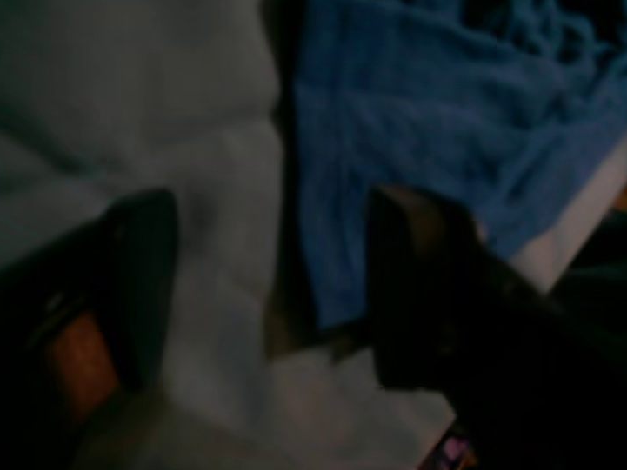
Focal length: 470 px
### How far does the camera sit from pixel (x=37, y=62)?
0.085 m

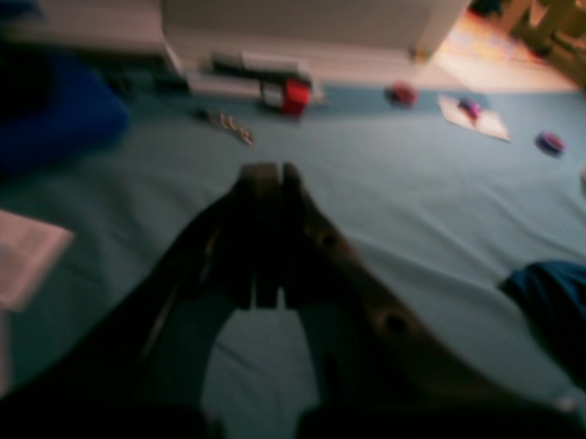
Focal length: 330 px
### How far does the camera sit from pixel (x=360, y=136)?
0.509 m

